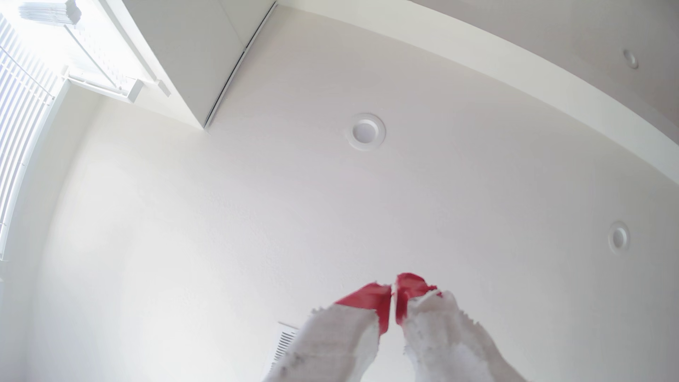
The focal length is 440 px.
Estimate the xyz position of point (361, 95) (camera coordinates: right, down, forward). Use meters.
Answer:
(0.011, -0.222, 0.907)

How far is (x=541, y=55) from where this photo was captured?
846 mm

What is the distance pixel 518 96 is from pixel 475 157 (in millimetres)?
196

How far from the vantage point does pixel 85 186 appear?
0.874 metres

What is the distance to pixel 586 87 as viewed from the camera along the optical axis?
0.826 m

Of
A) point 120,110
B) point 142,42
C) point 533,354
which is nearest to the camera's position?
point 142,42

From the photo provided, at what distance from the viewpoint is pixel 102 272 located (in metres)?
0.830

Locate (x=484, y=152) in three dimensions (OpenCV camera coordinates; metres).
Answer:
(0.268, -0.100, 0.881)

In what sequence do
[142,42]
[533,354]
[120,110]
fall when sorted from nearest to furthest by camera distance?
[142,42], [533,354], [120,110]

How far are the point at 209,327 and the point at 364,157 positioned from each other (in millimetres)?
469

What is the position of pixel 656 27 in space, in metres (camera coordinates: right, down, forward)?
(0.907, -0.523, 0.883)

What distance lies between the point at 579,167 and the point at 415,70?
1.439ft

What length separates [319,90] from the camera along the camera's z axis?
910 mm

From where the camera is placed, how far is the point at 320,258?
2.733 ft

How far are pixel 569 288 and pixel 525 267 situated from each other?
0.124m

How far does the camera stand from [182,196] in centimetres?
86.3

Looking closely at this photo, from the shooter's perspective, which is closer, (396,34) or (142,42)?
(142,42)

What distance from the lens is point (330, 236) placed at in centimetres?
84.2

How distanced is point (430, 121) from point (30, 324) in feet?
3.862

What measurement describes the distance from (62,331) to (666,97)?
1699mm

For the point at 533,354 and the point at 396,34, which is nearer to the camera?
the point at 533,354

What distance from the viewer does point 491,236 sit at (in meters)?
0.842

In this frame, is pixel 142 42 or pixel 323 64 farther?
pixel 323 64
